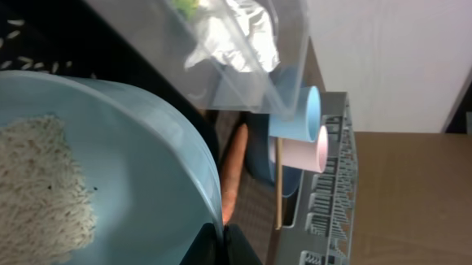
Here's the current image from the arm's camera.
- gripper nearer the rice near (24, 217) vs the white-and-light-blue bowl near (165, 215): The white-and-light-blue bowl
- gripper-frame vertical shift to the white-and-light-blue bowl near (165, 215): 0.024 m down
